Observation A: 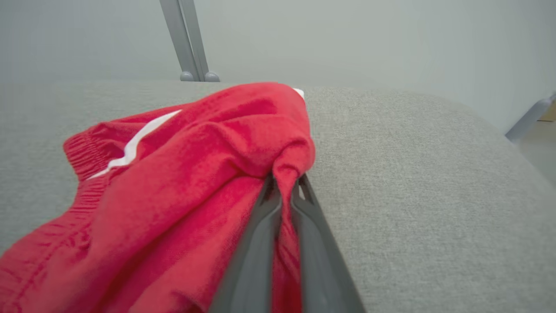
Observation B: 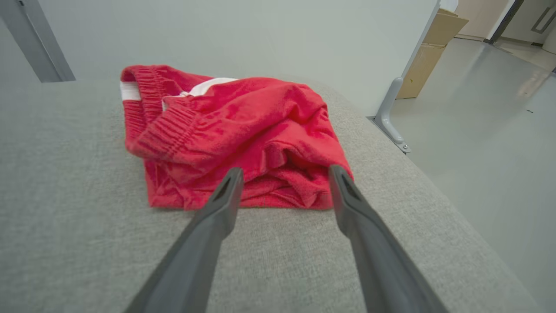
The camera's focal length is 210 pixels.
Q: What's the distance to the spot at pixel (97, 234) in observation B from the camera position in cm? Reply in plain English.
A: Somewhere near 12.0 cm.
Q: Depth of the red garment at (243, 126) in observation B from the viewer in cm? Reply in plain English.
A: 12.2 cm, roughly.
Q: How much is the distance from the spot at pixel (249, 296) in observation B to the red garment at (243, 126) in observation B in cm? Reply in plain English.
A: Somewhere around 8.9 cm.
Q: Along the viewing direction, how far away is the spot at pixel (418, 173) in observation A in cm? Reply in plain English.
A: Its depth is about 18.7 cm.
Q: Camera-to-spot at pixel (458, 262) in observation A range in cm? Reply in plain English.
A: Roughly 13.5 cm from the viewpoint.
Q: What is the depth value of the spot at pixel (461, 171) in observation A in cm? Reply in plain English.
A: 19.2 cm, roughly.
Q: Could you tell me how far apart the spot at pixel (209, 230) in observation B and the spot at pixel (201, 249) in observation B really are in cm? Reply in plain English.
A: 0.8 cm or so.
